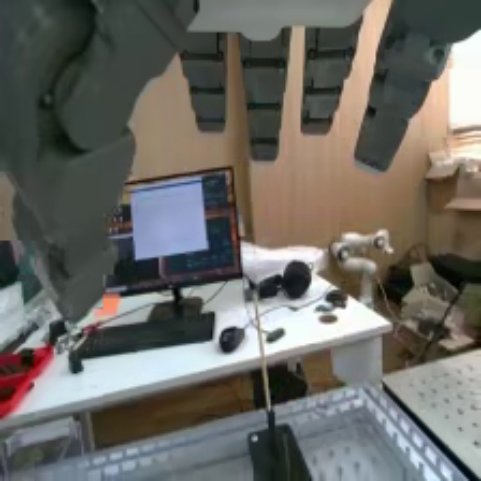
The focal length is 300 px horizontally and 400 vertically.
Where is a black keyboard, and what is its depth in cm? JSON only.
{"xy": [132, 338], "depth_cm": 94.7}
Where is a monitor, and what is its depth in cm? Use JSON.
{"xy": [177, 232], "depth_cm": 110.2}
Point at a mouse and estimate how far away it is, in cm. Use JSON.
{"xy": [230, 338], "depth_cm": 83.2}
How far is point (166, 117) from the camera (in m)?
2.613
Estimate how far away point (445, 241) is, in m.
2.903
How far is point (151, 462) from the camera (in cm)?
42.8
